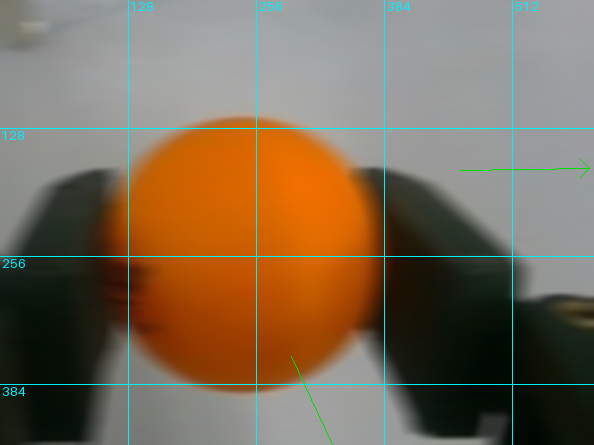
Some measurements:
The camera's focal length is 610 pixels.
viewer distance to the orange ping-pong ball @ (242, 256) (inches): 3.3
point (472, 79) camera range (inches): 9.8
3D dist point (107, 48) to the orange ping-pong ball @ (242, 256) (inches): 7.1
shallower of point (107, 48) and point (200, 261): point (200, 261)
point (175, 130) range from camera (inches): 9.1
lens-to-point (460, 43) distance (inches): 9.9
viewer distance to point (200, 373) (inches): 3.6
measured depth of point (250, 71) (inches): 9.4
